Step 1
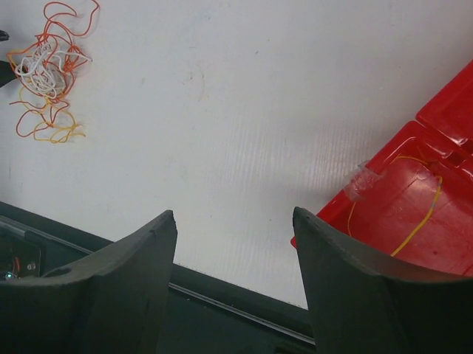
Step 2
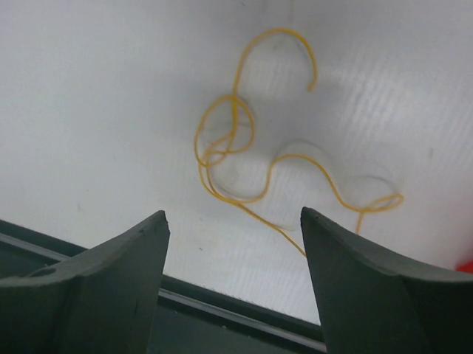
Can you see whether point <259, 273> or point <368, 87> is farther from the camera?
point <259, 273>
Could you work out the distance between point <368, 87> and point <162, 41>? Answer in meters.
about 0.134 m
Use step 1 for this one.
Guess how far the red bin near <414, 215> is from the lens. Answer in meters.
about 0.246 m
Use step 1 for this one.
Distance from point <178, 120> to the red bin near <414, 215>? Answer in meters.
about 0.270 m
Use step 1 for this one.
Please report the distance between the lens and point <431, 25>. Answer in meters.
about 0.240 m
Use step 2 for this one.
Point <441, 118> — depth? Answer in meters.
about 0.173 m
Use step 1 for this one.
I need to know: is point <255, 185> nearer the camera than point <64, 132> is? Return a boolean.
true
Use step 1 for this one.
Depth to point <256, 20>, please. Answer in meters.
about 0.308 m
